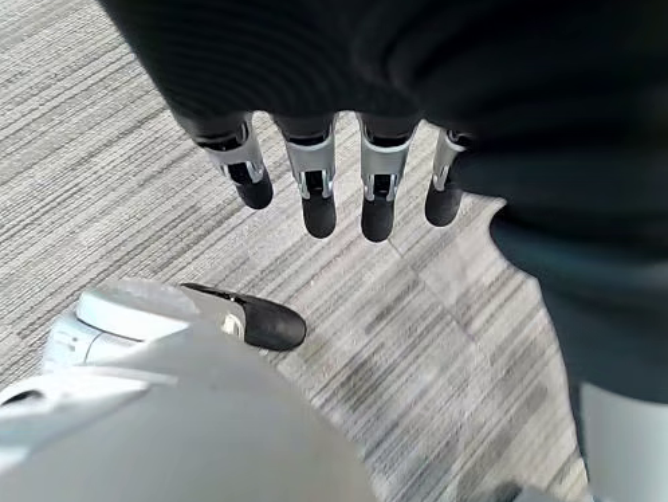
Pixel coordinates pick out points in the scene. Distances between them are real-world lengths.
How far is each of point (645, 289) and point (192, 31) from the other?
7.4 centimetres

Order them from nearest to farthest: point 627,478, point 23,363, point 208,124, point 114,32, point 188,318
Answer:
point 627,478 → point 208,124 → point 188,318 → point 23,363 → point 114,32

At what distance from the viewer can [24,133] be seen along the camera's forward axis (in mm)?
565

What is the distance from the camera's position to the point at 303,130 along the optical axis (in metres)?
0.12

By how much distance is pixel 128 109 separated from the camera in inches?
23.15

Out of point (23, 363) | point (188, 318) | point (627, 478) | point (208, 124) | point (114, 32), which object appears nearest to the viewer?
point (627, 478)

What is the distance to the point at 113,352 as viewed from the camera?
0.834ft

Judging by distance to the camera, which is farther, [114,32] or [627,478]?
[114,32]

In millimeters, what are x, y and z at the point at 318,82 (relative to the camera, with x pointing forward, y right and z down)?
(78, -3, -30)

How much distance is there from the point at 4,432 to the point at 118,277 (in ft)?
1.53

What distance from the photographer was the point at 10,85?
575 millimetres

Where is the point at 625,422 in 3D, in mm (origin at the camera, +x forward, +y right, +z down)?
(61, 46, 27)

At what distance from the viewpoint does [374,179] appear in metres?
0.14

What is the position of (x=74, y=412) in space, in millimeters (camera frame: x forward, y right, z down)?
(125, -75, 47)

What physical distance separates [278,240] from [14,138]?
0.34 m

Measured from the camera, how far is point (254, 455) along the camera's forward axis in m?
0.14

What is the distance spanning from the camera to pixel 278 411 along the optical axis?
166 millimetres

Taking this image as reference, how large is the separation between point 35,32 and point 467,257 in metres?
0.66

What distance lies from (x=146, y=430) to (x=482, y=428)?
22.01 inches

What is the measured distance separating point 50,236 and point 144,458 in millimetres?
518

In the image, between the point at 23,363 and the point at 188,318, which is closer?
the point at 188,318

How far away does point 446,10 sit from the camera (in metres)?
0.05

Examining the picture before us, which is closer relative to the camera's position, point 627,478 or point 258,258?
point 627,478
